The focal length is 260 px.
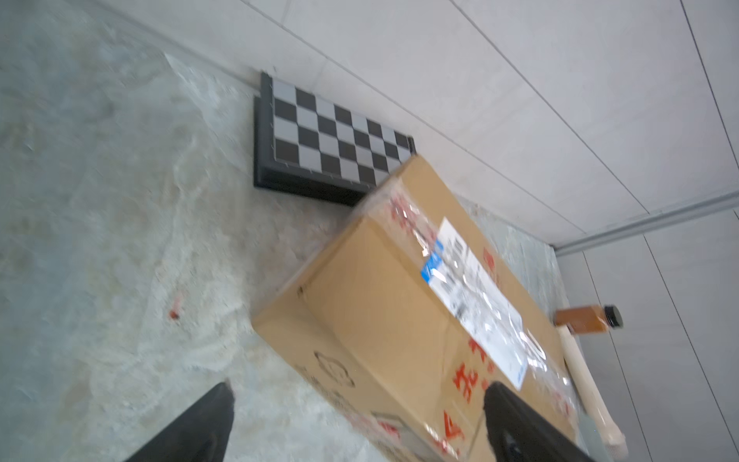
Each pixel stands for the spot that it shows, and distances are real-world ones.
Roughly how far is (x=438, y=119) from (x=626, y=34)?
0.215 meters

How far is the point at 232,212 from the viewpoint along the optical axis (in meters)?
0.269

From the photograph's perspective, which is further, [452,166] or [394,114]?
[452,166]

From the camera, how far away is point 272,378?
235 millimetres

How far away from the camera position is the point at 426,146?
0.472 meters

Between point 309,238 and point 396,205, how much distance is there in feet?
0.455

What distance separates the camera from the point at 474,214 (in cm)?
56.5

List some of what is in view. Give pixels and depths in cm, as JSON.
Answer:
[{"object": "black-and-white checkered board", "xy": [333, 135], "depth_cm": 34.3}]

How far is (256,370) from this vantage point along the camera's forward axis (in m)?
0.230

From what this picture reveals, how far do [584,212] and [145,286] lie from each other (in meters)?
0.826

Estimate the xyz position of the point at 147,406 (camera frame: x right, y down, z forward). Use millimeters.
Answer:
(-167, 123, 180)

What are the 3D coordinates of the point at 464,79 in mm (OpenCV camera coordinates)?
(128, -190, 369)

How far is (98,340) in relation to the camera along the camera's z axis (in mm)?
178

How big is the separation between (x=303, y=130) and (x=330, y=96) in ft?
0.326

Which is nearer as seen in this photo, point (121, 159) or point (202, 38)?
point (121, 159)

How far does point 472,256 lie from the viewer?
0.858ft

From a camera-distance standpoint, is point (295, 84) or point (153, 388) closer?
point (153, 388)

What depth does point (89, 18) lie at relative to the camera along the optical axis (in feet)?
0.845
